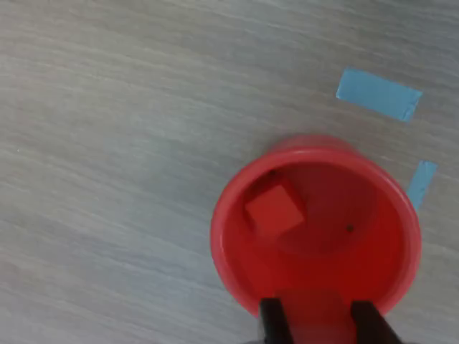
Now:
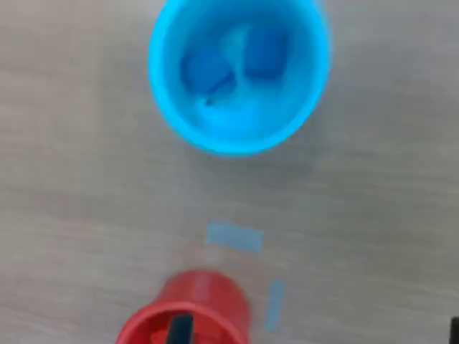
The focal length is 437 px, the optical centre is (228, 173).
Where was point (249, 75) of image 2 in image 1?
out of view
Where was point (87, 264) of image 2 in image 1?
[165, 112]
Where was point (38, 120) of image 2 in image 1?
out of view
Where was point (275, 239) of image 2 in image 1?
[434, 105]
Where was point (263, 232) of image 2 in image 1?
[420, 93]
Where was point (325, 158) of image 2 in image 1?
out of view
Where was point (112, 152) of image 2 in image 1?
out of view
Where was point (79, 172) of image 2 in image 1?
out of view
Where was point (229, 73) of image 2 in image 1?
out of view
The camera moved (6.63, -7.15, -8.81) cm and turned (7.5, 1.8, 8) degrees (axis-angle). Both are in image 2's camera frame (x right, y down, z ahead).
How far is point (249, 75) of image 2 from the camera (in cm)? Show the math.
Match in image 1: out of view, so can't triangulate
Estimated depth: about 31.1 cm
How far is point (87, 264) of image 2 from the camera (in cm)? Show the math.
Match in image 1: (165, 112)
Lens distortion: small
With the camera's turn undone = (165, 112) rotated by (-7.5, -1.8, -8) degrees = (148, 180)
Disparity in y = 180 - 264 = -84 px
Pixels from centre = 180 - 173 = 7 px
Depth = (focal length * move down - pixels from centre * move ahead) / disparity = (437 * (-7.15) - 7 * (-8.81)) / (-84) = (-3124.55 - (-61.67)) / (-84) = -3062.88 / (-84) = 36.5 cm
